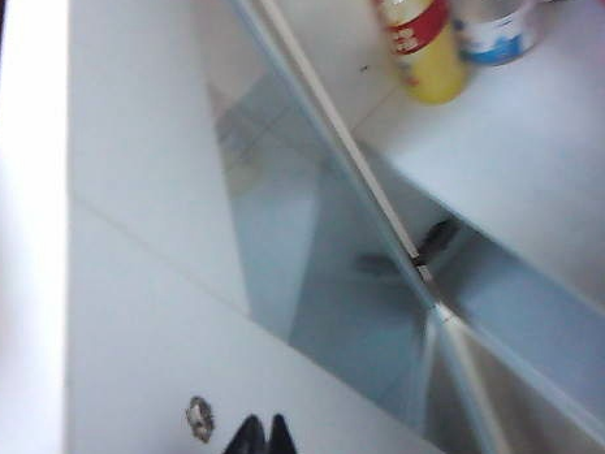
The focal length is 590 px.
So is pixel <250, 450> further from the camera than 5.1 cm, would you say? Yes.
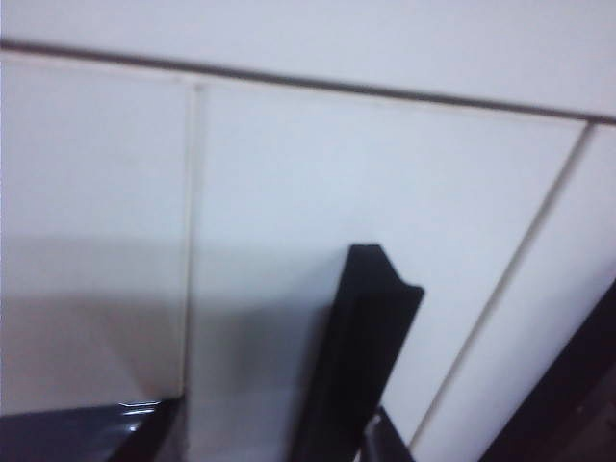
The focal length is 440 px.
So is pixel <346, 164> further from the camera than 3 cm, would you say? Yes.
